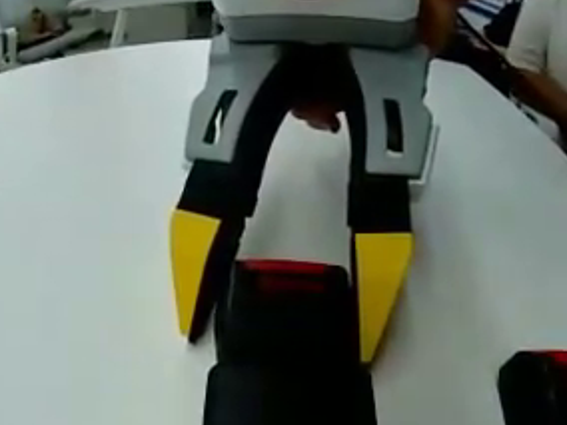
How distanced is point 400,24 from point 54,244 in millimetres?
195

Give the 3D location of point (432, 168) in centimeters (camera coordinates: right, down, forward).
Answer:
(10.4, -3.5, 29.1)

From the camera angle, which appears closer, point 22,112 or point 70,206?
point 70,206

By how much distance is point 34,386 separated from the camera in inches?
5.37

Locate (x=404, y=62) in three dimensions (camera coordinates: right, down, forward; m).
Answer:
(0.049, -0.065, 0.166)

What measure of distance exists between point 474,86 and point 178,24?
200.7 cm

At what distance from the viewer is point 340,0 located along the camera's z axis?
0.458 ft

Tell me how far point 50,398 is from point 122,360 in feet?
0.109

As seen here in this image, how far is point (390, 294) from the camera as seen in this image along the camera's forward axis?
148mm

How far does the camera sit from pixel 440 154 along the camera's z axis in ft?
1.026

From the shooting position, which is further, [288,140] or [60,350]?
[288,140]

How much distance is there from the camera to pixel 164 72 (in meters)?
0.452

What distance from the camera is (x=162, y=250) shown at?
0.203 metres

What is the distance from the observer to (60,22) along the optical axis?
2.256 m

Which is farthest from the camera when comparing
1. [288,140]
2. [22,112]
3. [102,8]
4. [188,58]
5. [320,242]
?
[102,8]

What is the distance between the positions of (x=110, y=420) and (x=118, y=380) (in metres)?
0.017

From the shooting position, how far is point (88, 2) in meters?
1.698

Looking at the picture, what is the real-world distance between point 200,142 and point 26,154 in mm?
214

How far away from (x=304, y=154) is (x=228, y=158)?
128 millimetres

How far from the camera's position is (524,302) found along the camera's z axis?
19.0 centimetres

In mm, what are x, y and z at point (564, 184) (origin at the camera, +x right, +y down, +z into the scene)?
(237, -41, 310)

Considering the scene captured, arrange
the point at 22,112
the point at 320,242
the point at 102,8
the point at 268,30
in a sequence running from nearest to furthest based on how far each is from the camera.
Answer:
the point at 268,30, the point at 320,242, the point at 22,112, the point at 102,8
